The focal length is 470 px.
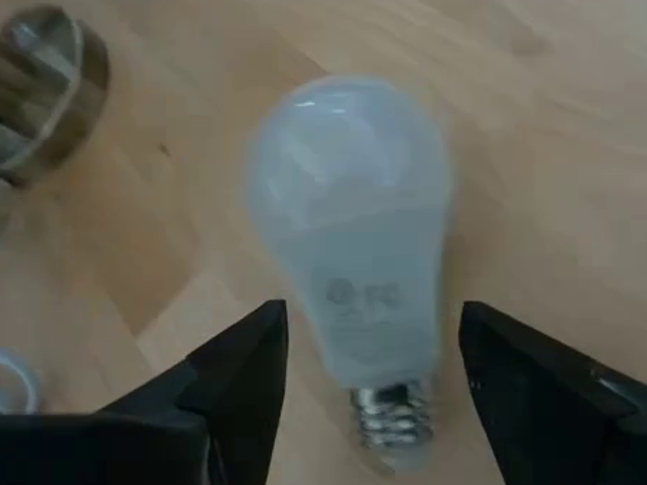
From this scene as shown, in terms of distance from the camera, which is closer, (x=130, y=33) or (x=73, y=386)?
(x=73, y=386)

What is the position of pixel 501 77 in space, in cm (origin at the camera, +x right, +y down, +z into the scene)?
(6.2, -5.7, 16.2)

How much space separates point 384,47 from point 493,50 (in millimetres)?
41

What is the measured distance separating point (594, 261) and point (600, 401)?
8.6 centimetres

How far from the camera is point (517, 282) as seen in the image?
0.141m

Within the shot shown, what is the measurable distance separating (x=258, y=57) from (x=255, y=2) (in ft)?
0.103

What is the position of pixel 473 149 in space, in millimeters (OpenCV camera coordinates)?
(51, -31, 158)

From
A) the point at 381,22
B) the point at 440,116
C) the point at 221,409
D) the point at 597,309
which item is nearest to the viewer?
the point at 221,409

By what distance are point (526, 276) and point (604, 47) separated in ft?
0.266

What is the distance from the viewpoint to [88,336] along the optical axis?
0.196m

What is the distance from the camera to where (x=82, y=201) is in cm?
22.0

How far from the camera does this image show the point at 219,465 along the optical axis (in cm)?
6.4

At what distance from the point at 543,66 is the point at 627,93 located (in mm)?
28

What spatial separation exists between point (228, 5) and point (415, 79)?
10.6 cm

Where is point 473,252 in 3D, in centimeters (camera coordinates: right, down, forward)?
(4.7, 0.3, 14.9)

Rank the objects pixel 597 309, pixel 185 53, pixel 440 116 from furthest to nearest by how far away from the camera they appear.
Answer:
pixel 185 53 > pixel 440 116 > pixel 597 309

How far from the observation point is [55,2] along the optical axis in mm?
276

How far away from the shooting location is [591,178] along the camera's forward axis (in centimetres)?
14.2

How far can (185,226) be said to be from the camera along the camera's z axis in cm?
19.4

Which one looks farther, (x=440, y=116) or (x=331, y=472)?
(x=440, y=116)

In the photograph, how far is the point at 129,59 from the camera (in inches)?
9.31

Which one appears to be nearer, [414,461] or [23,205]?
[414,461]

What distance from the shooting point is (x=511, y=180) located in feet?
0.494
